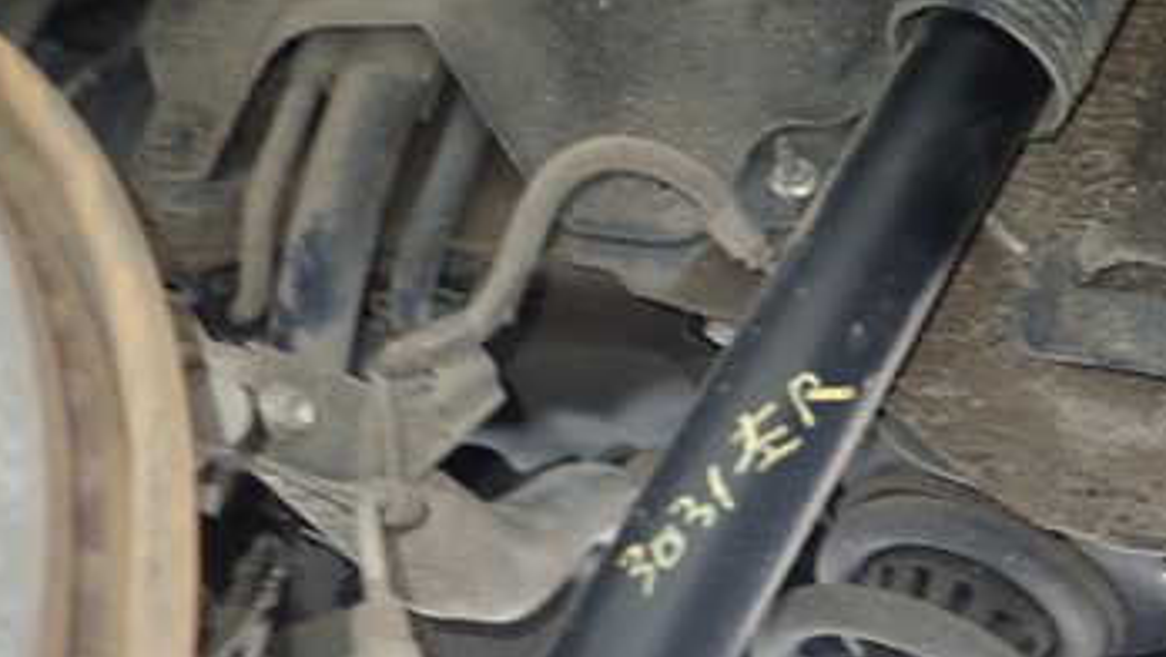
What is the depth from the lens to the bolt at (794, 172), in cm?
53.0
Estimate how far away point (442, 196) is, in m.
0.571
